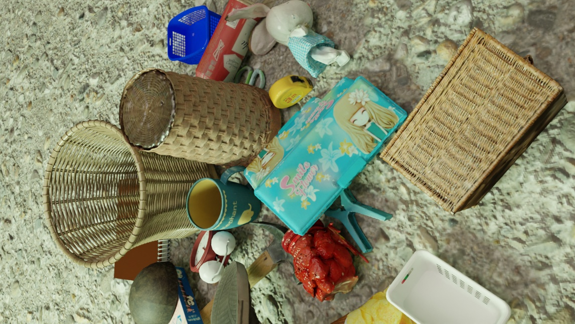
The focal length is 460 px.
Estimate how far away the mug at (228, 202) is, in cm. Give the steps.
Opposite edges: (187, 215), (253, 190)
Physical span ≈ 11.6 cm
Span in the image = √((253 − 187)² + (215 − 190)²) = 71 px
Depth = focal length × physical span ÷ span in the image = 460 × 11.6 ÷ 71 = 75.2 cm
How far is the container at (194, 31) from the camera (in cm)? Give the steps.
Opposite edges: (202, 5), (175, 60)
Physical span ≈ 11.9 cm
Span in the image = √((202 − 175)² + (60 − 5)²) = 61 px
Depth = focal length × physical span ÷ span in the image = 460 × 11.9 ÷ 61 = 89.7 cm
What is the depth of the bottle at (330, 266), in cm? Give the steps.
Opposite edges: (289, 229), (339, 290)
Physical span ≈ 11.3 cm
Span in the image = √((339 − 289)² + (290 − 229)²) = 79 px
Depth = focal length × physical span ÷ span in the image = 460 × 11.3 ÷ 79 = 65.8 cm
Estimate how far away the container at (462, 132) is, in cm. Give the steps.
Opposite edges: (528, 54), (420, 189)
Physical span ≈ 20.5 cm
Span in the image = √((528 − 420)² + (189 − 54)²) = 173 px
Depth = focal length × physical span ÷ span in the image = 460 × 20.5 ÷ 173 = 54.5 cm
